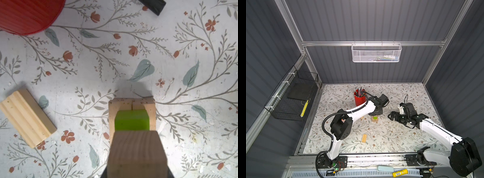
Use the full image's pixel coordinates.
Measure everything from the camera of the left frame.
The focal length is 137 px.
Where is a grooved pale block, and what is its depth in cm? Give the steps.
Position in the image: (27, 118)
Edge pixels: (10, 95), (44, 139)
Apparent span = sqrt((44 - 10)**2 + (139 - 95)**2) = 56 px
True span ~ 6.0 cm
Depth = focal length * true span / apparent span = 137 * 6.0 / 56 = 14.7 cm
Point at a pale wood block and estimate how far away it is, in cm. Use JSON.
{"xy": [136, 150], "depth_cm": 7.2}
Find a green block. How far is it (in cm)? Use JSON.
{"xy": [132, 119], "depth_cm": 11.4}
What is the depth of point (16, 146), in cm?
17.3
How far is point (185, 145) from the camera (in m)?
0.179
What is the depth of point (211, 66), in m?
0.169
